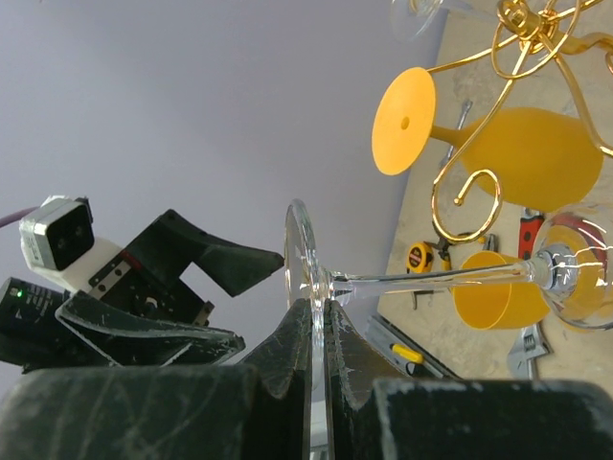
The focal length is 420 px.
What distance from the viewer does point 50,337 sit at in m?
0.343

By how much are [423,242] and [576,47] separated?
1.866 feet

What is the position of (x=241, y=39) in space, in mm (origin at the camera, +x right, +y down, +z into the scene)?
(-114, -337, 745)

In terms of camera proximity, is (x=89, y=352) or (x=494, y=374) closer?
(x=89, y=352)

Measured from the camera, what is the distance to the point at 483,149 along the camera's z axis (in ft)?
1.009

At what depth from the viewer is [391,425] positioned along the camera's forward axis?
3.1 centimetres

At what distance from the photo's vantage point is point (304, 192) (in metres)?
0.837

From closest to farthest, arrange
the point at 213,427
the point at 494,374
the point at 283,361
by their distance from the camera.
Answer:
the point at 213,427 → the point at 283,361 → the point at 494,374

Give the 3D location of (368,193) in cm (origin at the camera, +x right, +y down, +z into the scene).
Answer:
(13.2, -7.8, 88.0)

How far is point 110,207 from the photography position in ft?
2.417

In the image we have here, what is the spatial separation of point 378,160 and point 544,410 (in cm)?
29.5

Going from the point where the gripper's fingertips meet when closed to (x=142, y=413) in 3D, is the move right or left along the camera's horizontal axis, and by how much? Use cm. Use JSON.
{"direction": "left", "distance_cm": 1.7}

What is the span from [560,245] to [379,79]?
28.83 inches

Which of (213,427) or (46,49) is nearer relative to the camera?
(213,427)

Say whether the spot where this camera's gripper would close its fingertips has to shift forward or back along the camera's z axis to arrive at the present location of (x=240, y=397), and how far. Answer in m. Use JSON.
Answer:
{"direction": "back", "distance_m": 0.115}

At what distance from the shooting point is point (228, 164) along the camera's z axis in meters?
0.782

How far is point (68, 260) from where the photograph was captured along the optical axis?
32.2 cm

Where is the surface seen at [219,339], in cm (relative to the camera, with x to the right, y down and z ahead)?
(-5.8, 7.4, 28.1)

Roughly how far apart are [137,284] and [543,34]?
1.126 feet

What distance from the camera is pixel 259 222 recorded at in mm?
823

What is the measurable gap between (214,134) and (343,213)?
0.301 metres

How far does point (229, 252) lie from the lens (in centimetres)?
37.2

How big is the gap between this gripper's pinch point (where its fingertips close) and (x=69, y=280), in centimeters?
25.1

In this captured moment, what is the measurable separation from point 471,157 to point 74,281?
31.8 centimetres

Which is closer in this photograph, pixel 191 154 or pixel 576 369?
pixel 576 369

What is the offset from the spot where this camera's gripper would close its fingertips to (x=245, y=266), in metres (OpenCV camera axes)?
(-0.059, 0.005, 0.226)

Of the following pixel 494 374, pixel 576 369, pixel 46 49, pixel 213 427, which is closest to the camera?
pixel 213 427
